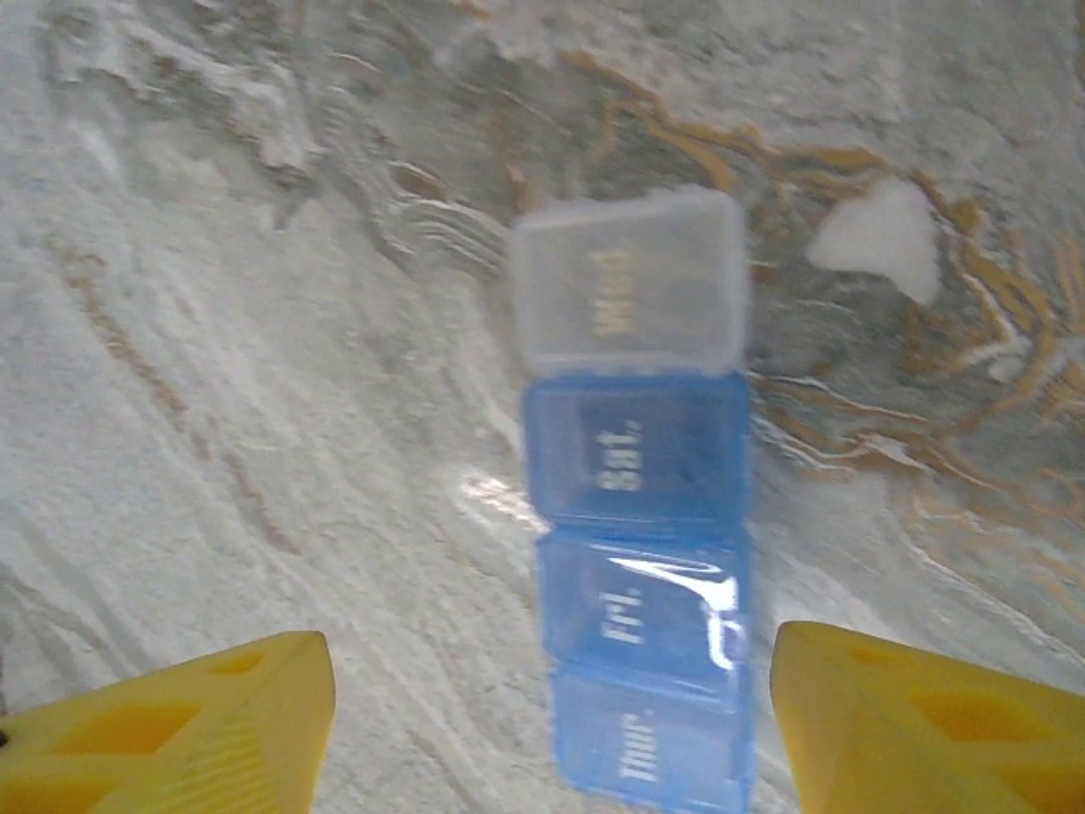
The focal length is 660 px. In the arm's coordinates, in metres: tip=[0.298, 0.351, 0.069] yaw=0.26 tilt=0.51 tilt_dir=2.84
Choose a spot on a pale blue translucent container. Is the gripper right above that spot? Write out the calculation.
Pale blue translucent container: at (643, 584)
Spot straight below the gripper: (616, 580)
Gap right in the image ≈ 0.005 m
Gap up in the image ≈ 0.001 m
Image right, in the arm's axes = (cos(yaw), sin(yaw)) = (cos(0.26), sin(0.26)) = (0.966, 0.257)
Image up, in the arm's axes = (-sin(yaw), cos(yaw)) = (-0.257, 0.966)
Move = gap right × image right + gap up × image up = 0.005 × (0.966, 0.257) + 0.001 × (-0.257, 0.966) = (0.005, 0.002) m
New position = tip + move = (0.298, 0.351) + (0.005, 0.002) = (0.303, 0.353) m
Length of the move = √(0.005² + 0.002²) = 0.005 m
Lined up (within 0.02 m)? 0.005 < 0.02, so yes
